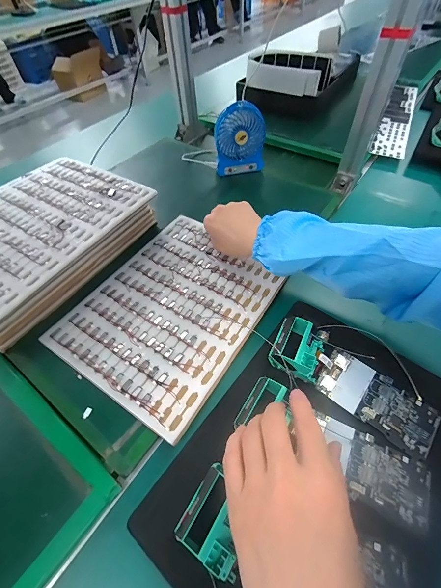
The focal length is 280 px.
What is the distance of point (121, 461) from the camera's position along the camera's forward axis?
300mm

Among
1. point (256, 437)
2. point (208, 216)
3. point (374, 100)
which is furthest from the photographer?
point (374, 100)

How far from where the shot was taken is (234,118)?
544 millimetres

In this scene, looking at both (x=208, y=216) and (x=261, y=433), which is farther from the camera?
(x=208, y=216)

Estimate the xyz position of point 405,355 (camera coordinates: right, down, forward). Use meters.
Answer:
(0.259, 0.086, 0.390)

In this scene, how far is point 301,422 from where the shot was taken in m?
0.21

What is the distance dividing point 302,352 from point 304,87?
2.355ft

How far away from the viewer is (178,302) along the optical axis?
415 mm

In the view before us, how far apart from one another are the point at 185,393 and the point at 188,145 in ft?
2.07

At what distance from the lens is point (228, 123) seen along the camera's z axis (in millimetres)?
553

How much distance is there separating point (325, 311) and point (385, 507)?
264 mm

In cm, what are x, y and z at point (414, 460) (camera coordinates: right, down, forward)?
(20.4, 17.6, 29.4)

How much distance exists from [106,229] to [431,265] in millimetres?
403

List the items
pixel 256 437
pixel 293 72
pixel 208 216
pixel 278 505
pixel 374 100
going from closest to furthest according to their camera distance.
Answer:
pixel 278 505 → pixel 256 437 → pixel 208 216 → pixel 374 100 → pixel 293 72

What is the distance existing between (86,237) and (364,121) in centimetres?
52.6

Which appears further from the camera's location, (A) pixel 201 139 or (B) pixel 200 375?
(A) pixel 201 139

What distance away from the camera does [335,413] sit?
32.6cm

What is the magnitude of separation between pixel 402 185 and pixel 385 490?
621mm

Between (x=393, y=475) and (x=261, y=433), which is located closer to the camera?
(x=261, y=433)

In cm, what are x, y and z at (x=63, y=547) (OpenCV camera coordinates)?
(-14.5, 23.5, 25.7)

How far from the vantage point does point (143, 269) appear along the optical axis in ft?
1.50

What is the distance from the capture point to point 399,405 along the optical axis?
1.072 feet

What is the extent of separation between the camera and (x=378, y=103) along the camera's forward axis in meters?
0.49
